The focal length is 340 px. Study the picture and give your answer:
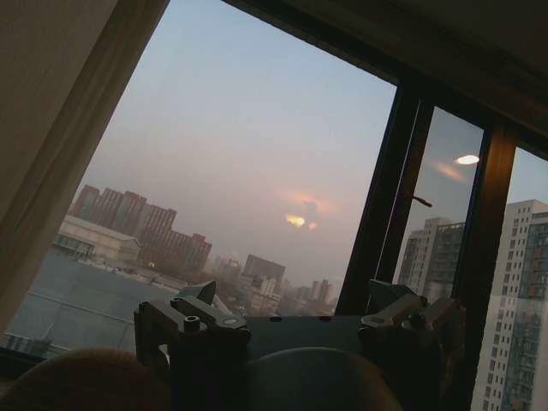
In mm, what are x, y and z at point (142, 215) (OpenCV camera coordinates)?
(-411, 11, 1052)

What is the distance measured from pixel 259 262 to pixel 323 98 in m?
0.642

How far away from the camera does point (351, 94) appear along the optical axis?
1.286 metres

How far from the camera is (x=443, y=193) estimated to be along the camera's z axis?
1347 mm

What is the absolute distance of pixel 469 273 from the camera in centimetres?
132.3

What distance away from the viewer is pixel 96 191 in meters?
1.022

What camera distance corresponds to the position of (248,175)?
1154 mm

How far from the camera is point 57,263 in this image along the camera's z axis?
982 millimetres

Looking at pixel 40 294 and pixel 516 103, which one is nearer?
pixel 40 294

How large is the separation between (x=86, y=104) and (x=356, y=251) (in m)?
0.972

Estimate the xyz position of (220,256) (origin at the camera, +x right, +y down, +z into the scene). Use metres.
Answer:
(-0.179, 0.146, 1.108)

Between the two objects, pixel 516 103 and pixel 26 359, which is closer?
pixel 26 359

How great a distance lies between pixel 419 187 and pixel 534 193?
22.46 inches

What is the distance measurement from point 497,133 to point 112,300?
158.4 centimetres

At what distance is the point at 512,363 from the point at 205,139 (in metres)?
1.473

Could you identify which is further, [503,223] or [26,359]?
[503,223]

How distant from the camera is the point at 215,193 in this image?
3.666ft

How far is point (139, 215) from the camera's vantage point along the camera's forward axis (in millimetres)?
1050

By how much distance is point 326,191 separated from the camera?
122.8cm

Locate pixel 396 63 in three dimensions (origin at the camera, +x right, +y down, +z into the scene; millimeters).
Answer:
(472, -576, 1319)

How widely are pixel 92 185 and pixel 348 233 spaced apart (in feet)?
2.821
